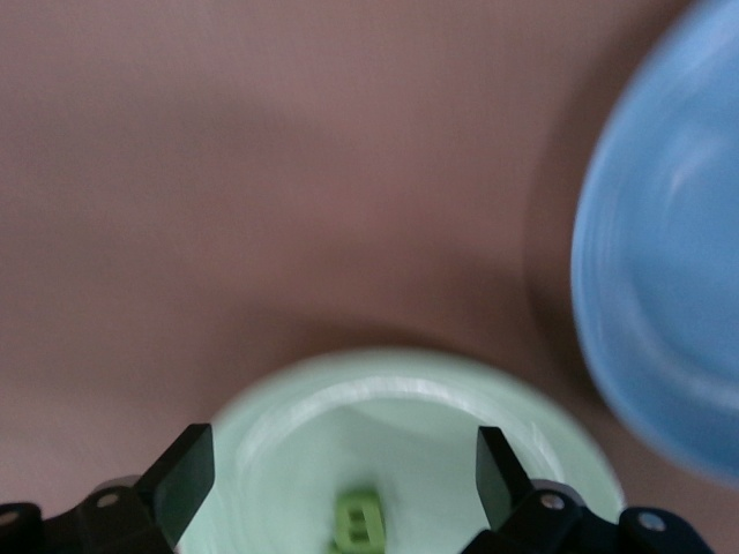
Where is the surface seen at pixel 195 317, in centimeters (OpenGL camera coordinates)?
(-8.0, -1.6, -20.2)

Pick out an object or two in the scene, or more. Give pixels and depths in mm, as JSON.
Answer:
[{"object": "pale green plate", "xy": [290, 404], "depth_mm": 191}]

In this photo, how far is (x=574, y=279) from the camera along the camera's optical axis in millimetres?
155

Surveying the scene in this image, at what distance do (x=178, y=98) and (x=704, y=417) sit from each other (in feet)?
0.827

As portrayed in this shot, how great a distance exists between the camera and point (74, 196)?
19.1cm

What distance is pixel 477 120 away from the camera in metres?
0.172

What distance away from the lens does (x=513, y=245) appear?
0.184 metres

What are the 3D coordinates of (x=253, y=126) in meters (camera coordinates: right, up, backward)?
(-0.048, 0.062, -0.178)

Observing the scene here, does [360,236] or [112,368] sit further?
[112,368]

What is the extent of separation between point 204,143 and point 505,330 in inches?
5.83

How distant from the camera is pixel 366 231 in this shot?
186 millimetres

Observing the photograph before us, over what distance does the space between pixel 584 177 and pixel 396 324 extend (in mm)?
97

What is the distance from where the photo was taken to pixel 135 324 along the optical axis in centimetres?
20.6

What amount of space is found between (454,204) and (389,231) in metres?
0.028

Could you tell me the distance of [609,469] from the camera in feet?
0.684

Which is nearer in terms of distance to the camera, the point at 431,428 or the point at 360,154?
the point at 360,154

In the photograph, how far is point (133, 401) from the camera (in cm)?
21.7

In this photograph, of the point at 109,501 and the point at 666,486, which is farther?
the point at 666,486
